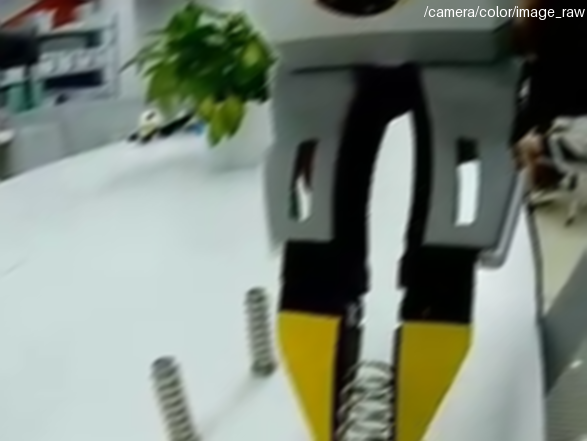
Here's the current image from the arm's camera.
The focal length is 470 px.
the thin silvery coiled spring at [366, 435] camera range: 0.13 metres
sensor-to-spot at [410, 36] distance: 0.13 metres
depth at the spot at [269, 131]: 0.89 metres
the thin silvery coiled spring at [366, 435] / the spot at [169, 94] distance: 0.85 metres
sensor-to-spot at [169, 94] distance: 0.87 metres
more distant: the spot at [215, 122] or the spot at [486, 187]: The spot at [215, 122]
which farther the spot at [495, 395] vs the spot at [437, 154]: The spot at [495, 395]
